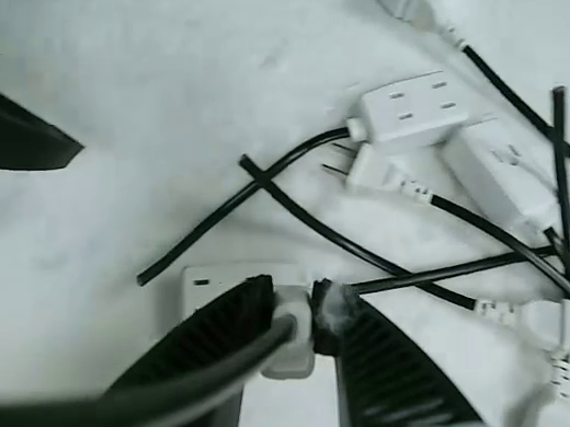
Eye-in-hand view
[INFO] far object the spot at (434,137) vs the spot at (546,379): the spot at (434,137)
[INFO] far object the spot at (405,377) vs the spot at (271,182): the spot at (271,182)
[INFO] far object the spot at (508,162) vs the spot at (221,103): the spot at (221,103)
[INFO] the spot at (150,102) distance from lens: 26.4 centimeters
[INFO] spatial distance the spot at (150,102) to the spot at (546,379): 22.9 centimeters
